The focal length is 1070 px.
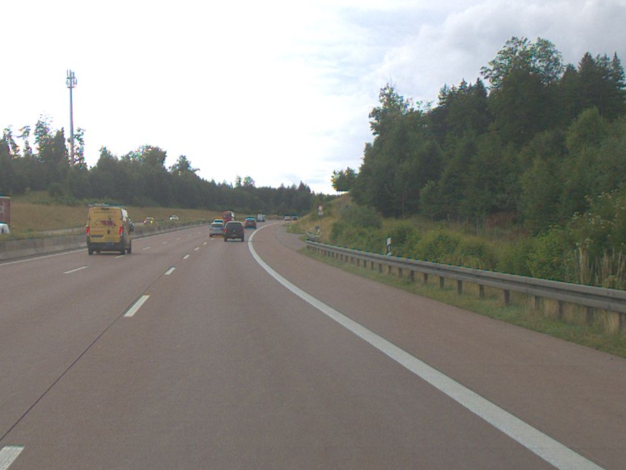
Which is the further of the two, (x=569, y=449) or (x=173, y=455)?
(x=569, y=449)

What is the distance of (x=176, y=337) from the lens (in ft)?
50.2

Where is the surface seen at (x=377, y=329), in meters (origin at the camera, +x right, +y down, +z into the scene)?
(1.00, 1.42, 17.11)

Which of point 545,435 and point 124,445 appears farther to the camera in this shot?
point 545,435

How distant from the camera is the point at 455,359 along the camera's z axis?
13.3 meters

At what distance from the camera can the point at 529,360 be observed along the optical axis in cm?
1323

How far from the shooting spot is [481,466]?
7.13 m

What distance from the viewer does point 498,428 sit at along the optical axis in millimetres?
8708

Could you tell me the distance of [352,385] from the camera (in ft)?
35.7

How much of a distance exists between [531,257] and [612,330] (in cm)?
1127

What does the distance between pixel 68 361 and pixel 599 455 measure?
6.67 metres

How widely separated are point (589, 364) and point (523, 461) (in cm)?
579

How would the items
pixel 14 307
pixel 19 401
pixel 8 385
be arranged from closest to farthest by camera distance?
1. pixel 19 401
2. pixel 8 385
3. pixel 14 307

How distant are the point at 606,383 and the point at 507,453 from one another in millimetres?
4039

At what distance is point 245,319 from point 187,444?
1103 cm

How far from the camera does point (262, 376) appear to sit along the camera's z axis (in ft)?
37.2

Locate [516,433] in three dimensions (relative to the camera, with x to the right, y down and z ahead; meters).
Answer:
(1.56, 1.46, 8.46)

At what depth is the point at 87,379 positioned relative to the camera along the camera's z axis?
10850 millimetres

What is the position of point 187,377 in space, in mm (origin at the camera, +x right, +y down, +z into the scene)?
(-1306, 1416, 11177)

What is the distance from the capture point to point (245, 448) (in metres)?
7.54

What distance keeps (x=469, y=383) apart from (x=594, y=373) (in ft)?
5.71

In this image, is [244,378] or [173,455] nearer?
[173,455]

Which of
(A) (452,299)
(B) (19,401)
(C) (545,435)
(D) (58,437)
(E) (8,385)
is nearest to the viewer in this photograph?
(D) (58,437)
